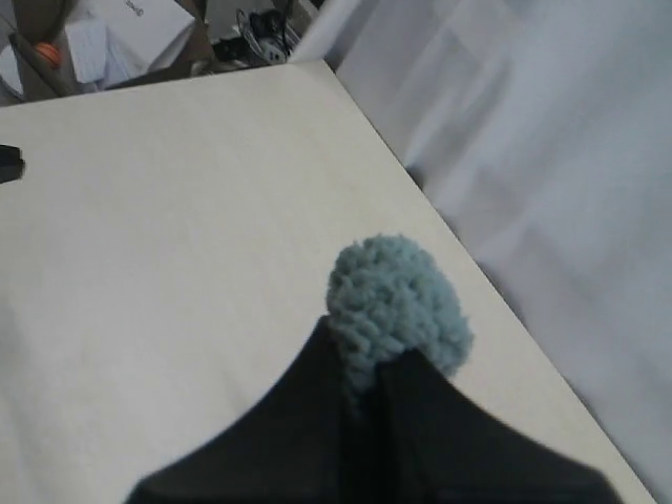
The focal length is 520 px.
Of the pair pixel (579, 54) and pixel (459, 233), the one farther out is pixel (459, 233).
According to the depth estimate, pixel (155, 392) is 52.4 centimeters from the camera.
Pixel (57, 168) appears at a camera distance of 60.5 centimeters.
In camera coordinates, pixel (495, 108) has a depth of 66.1 centimeters.
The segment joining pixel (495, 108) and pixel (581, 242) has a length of 19.9 centimeters.
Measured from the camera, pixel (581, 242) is 65.2 centimeters away.
